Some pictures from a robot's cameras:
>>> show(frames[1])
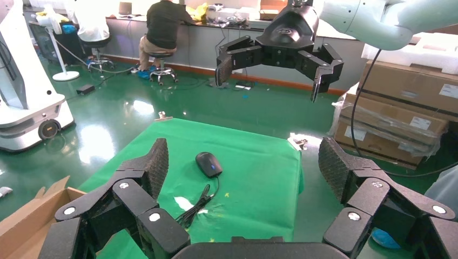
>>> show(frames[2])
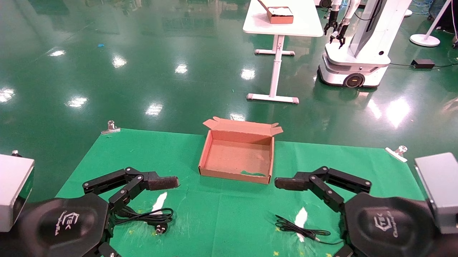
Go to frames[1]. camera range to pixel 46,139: 213 centimeters.
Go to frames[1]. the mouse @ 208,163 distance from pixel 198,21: 300 centimeters.
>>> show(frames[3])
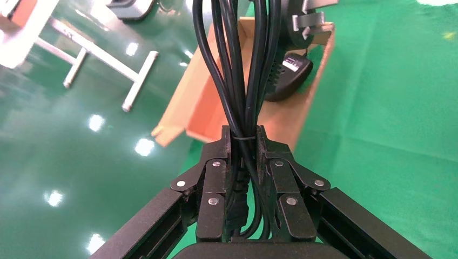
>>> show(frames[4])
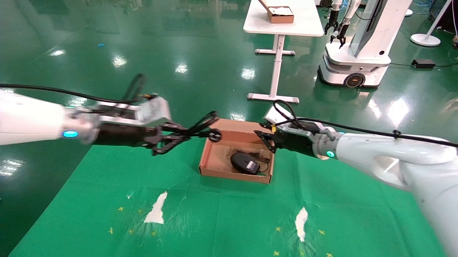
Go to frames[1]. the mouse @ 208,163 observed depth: 73 centimeters.
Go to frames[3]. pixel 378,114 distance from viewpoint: 34 centimeters.
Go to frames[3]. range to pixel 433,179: 30 centimeters.
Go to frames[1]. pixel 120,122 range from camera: 244 centimeters.
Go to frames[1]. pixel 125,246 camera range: 52 centimeters.
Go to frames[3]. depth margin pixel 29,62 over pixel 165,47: 77 centimeters.
